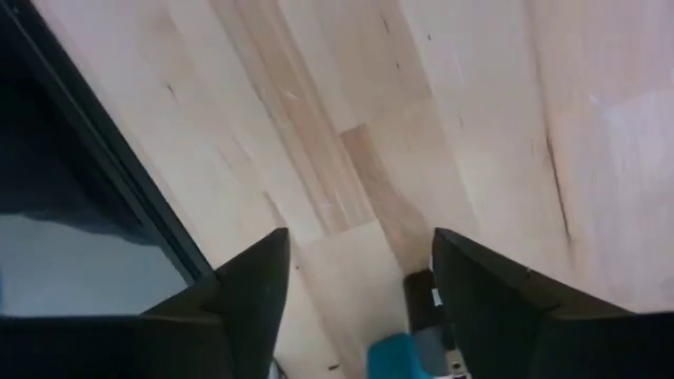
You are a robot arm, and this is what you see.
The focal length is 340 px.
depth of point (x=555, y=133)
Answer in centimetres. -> About 14.6 cm from the camera.
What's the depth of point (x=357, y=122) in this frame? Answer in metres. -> It's about 0.152 m away.
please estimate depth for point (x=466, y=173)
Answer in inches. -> Depth: 6.2 in.
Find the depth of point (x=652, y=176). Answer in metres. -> Approximately 0.149 m.
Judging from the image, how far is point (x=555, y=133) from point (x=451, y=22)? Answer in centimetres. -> Estimated: 6.5 cm.
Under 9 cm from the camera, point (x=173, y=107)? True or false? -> False.
